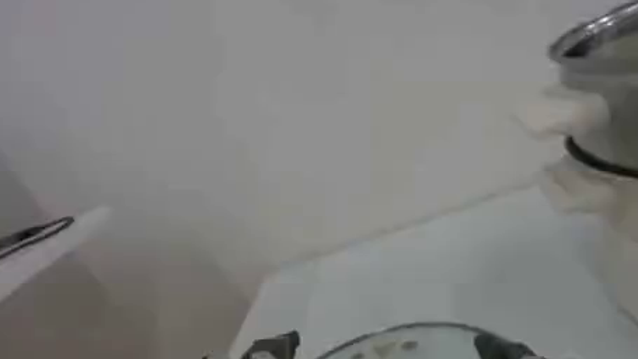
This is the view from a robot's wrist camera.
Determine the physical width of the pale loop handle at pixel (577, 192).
Around 34 mm across.
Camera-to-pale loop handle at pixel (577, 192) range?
That's 323 mm.
